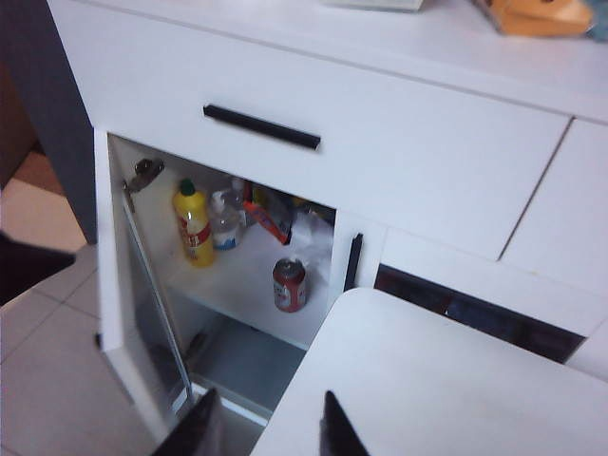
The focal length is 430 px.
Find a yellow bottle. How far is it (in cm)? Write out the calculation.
Position in the image: (188, 201)
Edges: (178, 225), (208, 220)
Apparent size = sqrt((208 - 178)^2 + (225 - 220)^2) = 30 px
Physical size ≈ 6.3 cm
Distance = focal length * physical size / apparent size = 430 * 6.3 / 30 = 90.3 cm
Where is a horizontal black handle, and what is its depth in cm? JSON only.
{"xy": [233, 118], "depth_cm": 50.4}
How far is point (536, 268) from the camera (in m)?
0.47
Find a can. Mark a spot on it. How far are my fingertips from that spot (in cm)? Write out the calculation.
Where the fingertips would meet: at (269, 394), depth ≈ 9.6 cm
Can: at (288, 273), depth ≈ 87.8 cm
Forward = object depth - fingertip depth = 87.8 - 9.6 = 78.2 cm
Right of the fingertips ≈ -3.4 cm
Down from the fingertips ≈ 5.8 cm
Total distance = sqrt(forward^2 + right^2 + down^2) = sqrt(78.2^2 + (-3.4)^2 + 5.8^2) = 78.5 cm
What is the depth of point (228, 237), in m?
1.02
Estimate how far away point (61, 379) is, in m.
1.33
